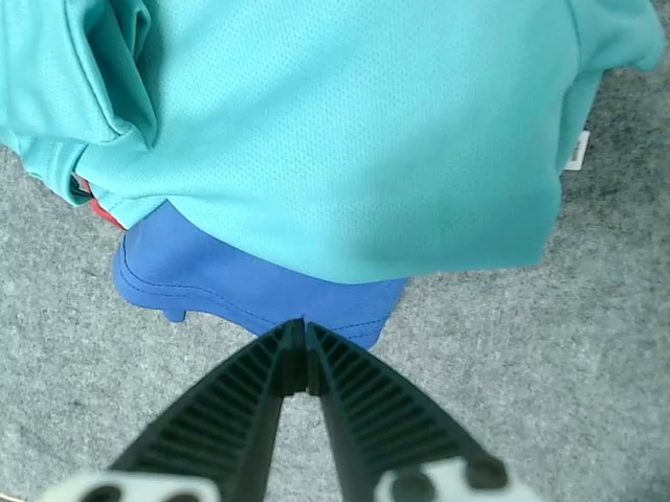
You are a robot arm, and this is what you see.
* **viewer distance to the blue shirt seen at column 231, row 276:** 193 mm.
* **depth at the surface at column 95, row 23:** 143 mm.
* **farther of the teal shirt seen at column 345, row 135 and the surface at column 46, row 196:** The surface at column 46, row 196.
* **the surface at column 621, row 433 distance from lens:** 220 mm.
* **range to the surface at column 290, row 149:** 144 mm.
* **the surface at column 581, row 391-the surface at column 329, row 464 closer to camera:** The surface at column 581, row 391.
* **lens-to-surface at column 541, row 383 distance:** 226 mm.
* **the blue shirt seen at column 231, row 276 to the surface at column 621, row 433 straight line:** 192 mm.
